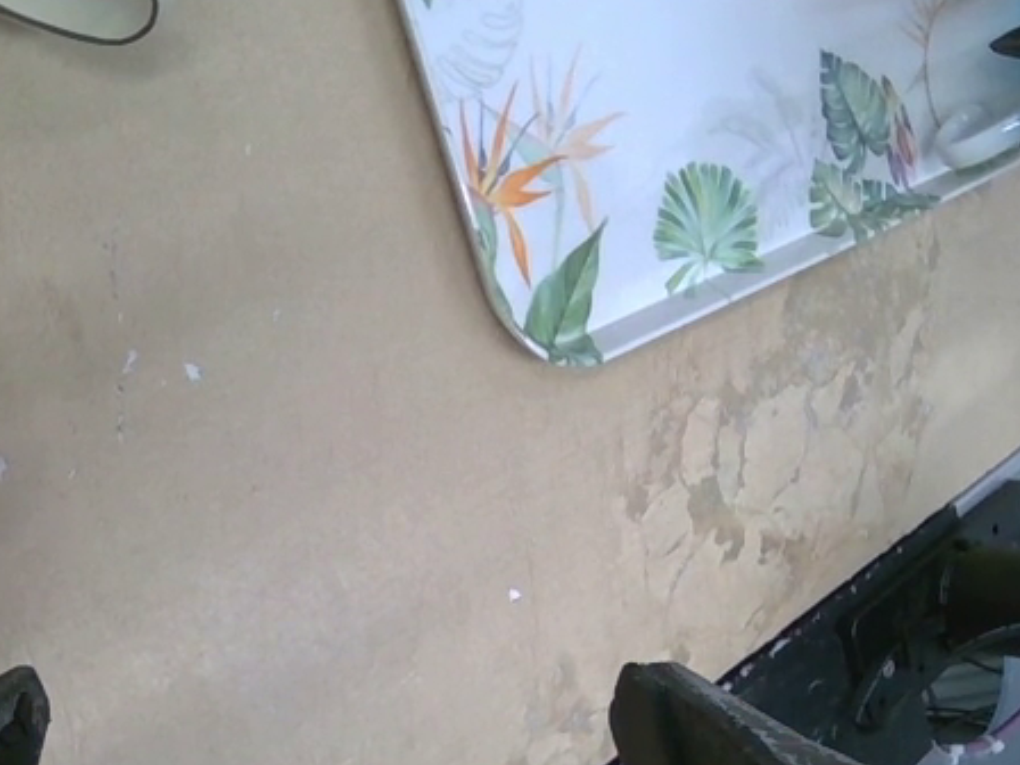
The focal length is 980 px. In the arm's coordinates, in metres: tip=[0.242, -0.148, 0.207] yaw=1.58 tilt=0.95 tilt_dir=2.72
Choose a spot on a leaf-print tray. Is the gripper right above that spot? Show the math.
Leaf-print tray: at (691, 112)
Spot straight below the gripper: (63, 596)
Error right in the image ≈ 0.272 m
Error up in the image ≈ 0.213 m
Image right, in the arm's axes = (cos(yaw), sin(yaw)) = (cos(1.58), sin(1.58)) = (-0.009, 1.000)
Image up, in the arm's axes = (-sin(yaw), cos(yaw)) = (-1.000, -0.009)
Move = error right · image right + error up · image up = 0.272 · (-0.009, 1.000) + 0.213 · (-1.000, -0.009) = (-0.215, 0.270) m
Goal = tip + move = (0.242, -0.148) + (-0.215, 0.270) = (0.027, 0.122) m
Length of the move = √((-0.215)² + 0.270²) = 0.345 m
Lined up (within 0.02 m)? 0.345 ≥ 0.02, so no
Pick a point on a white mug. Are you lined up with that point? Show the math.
White mug: at (114, 21)
Spot straight below the gripper: (63, 596)
Error right in the image ≈ 0.004 m
Error up in the image ≈ 0.169 m
Image right, in the arm's axes = (cos(yaw), sin(yaw)) = (cos(1.58), sin(1.58)) = (-0.009, 1.000)
Image up, in the arm's axes = (-sin(yaw), cos(yaw)) = (-1.000, -0.009)
Move = error right · image right + error up · image up = 0.004 · (-0.009, 1.000) + 0.169 · (-1.000, -0.009) = (-0.169, 0.002) m
Goal = tip + move = (0.242, -0.148) + (-0.169, 0.002) = (0.073, -0.146) m
Length of the move = √((-0.169)² + 0.002²) = 0.169 m
Lined up (within 0.02 m)? 0.169 ≥ 0.02, so no
